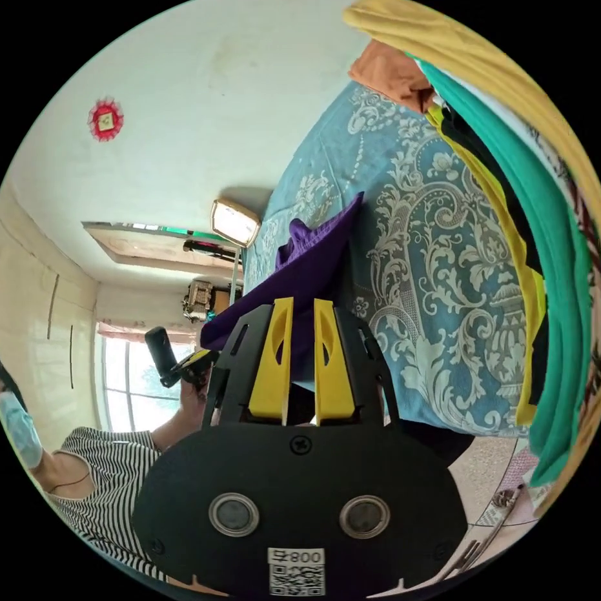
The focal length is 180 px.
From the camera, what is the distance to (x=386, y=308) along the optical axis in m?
0.261

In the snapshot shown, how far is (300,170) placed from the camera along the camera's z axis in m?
0.685

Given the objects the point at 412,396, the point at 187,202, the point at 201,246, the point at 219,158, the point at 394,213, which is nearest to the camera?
the point at 412,396

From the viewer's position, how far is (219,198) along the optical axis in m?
1.081

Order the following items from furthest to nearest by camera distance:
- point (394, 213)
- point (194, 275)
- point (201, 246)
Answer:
1. point (194, 275)
2. point (201, 246)
3. point (394, 213)

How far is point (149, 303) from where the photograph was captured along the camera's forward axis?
2951 mm

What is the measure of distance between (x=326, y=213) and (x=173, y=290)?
12.701ft

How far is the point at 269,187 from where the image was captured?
3.467ft

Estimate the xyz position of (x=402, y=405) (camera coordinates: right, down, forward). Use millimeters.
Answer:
(140, 142, 199)

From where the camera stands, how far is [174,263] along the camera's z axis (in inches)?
91.12

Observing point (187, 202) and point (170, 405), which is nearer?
point (187, 202)

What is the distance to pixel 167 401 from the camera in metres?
3.064

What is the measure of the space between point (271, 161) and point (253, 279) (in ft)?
2.541

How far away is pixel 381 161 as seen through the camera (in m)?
0.284

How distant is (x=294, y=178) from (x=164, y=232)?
1435mm

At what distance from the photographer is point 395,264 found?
25.6 centimetres

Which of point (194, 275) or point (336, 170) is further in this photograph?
point (194, 275)

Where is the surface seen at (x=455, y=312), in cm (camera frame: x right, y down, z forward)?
(17.7, 1.2, 16.1)

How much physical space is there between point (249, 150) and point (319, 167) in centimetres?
56.1

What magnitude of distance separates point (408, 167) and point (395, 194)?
5.8 cm

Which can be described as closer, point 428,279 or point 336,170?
point 428,279

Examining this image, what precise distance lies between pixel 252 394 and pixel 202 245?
188.1 cm

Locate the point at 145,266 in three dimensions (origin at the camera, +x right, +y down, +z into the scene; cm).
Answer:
(-233.4, -53.7, 210.9)
